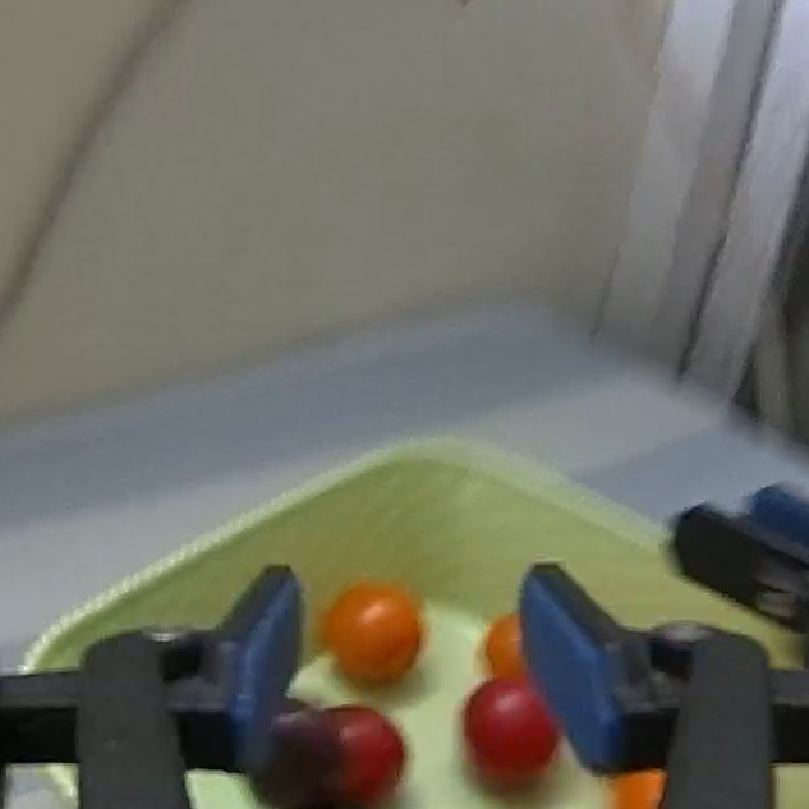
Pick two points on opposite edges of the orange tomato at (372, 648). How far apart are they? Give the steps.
Physical span ~ 3.1 cm
Edge pixels: (372, 582), (372, 685)
Span in the image = 685 - 582 = 103 px
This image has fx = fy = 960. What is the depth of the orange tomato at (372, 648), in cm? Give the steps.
Distance = focal length * physical span / span in the image = 960 * 3.1 / 103 = 28.9 cm
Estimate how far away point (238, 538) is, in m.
0.25
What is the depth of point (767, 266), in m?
0.56
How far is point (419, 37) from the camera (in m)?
0.44
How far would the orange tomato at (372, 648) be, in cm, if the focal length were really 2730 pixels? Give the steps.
Distance = focal length * physical span / span in the image = 2730 * 3.1 / 103 = 82.2 cm
